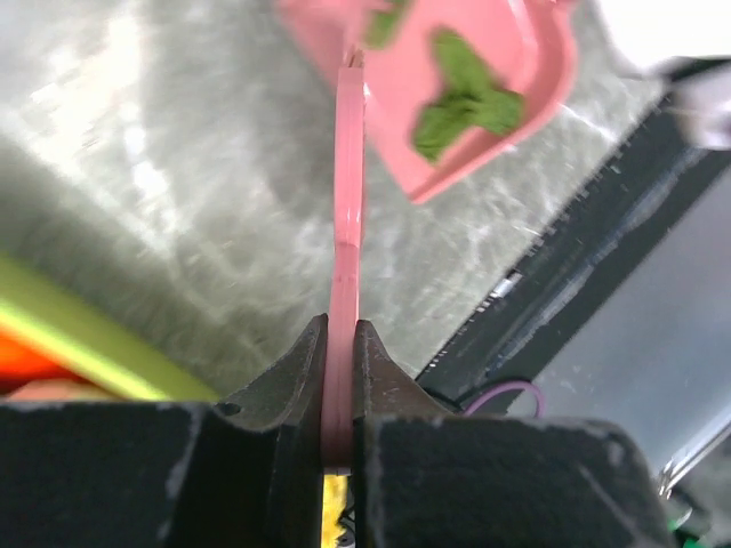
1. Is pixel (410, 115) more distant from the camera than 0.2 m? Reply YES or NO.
YES.
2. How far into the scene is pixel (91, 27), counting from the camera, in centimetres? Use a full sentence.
Pixel (91, 27) sits 21.3 cm from the camera.
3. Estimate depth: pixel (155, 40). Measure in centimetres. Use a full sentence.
Pixel (155, 40) has a depth from the camera of 22.4 cm.
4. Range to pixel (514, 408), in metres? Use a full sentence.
The distance from the camera to pixel (514, 408) is 0.460 m.
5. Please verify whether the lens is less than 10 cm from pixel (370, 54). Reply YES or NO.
NO.
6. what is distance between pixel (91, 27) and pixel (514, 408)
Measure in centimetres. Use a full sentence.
The actual distance between pixel (91, 27) and pixel (514, 408) is close to 45.6 cm.
